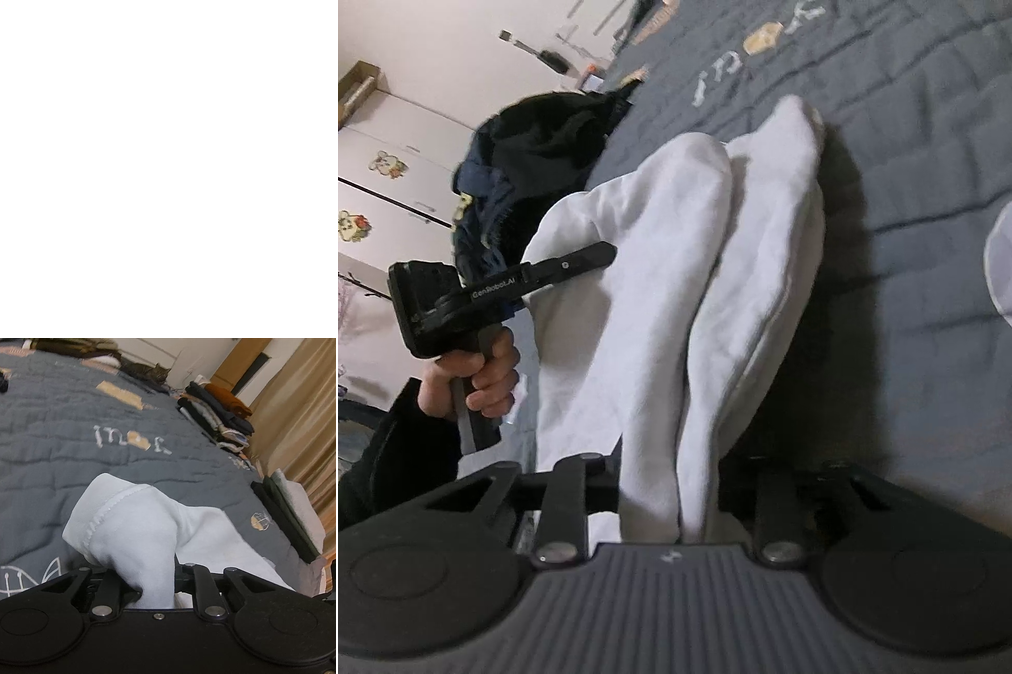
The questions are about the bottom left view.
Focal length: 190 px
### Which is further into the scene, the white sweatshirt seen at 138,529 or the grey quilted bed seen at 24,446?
the grey quilted bed

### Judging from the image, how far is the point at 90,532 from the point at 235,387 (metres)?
About 2.123 m.

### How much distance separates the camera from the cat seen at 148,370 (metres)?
It's roughly 1.147 m from the lens.

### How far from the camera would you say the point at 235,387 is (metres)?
1.652 m or so.

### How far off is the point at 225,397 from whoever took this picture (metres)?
Looks like 0.740 m.

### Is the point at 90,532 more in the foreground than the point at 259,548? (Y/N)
Y

